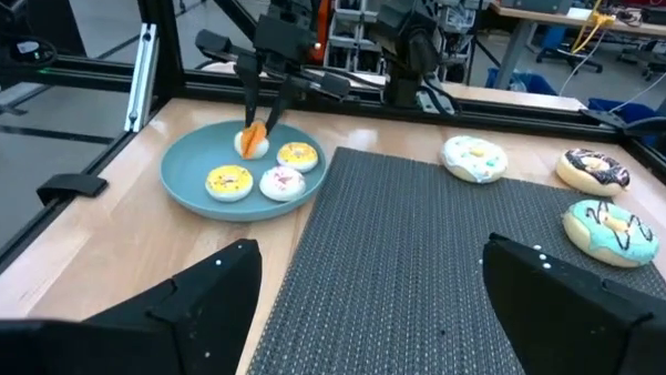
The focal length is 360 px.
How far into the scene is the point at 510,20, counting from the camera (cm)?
206.2 centimeters from the camera.
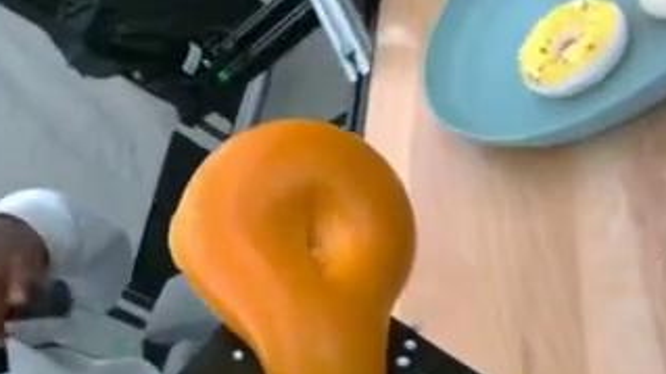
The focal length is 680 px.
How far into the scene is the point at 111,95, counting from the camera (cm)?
232.3 centimeters from the camera.
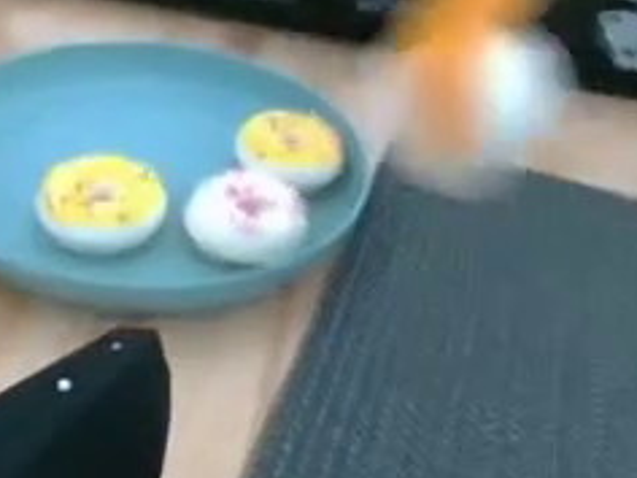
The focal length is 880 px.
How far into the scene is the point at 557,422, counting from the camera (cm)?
30.4 centimeters from the camera.
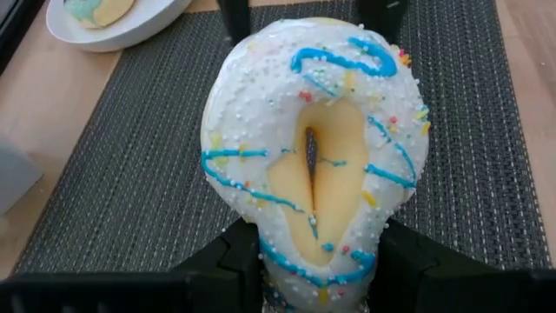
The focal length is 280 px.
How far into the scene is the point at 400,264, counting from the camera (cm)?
6.6 centimeters from the camera.
